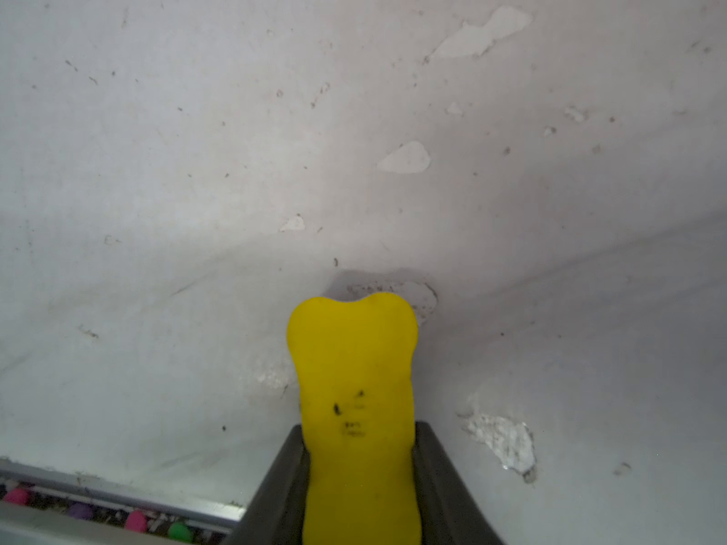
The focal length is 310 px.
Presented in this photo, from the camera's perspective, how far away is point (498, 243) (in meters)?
0.11

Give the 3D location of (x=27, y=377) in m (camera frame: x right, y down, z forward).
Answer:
(-0.136, 0.040, 0.122)

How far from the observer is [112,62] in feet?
0.38

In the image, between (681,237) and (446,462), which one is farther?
(681,237)

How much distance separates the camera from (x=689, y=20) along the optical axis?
0.10 m

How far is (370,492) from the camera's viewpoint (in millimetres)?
78

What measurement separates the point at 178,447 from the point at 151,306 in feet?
0.17

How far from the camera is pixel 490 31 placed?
0.344 feet

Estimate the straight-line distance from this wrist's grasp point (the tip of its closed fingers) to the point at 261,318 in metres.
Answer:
0.05

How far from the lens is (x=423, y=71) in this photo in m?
0.11

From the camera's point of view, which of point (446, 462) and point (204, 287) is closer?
point (446, 462)

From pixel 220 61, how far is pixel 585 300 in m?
0.15

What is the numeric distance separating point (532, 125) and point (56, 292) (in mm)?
189

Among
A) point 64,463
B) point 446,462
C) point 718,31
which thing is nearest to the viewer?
point 446,462

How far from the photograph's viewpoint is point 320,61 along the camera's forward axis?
0.361 ft

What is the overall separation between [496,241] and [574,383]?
51 millimetres

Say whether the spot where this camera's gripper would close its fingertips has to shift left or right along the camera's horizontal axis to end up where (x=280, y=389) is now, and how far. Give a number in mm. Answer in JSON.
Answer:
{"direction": "left", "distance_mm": 30}

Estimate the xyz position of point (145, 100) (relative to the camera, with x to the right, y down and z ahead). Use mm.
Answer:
(-85, -62, 116)

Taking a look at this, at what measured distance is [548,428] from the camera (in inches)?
4.11

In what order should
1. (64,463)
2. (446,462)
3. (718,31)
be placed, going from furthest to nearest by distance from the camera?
(64,463) → (718,31) → (446,462)

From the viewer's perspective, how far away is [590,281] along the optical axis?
103mm

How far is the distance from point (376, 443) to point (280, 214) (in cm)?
7.7

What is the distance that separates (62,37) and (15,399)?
0.14m

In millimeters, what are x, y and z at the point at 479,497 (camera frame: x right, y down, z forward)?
(40, 72, 107)

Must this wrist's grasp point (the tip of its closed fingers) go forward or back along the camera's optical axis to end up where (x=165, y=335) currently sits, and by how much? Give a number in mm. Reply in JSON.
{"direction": "forward", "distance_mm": 20}

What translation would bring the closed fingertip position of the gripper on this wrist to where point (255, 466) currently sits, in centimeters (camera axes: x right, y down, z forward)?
(-3.9, 1.8, 1.7)
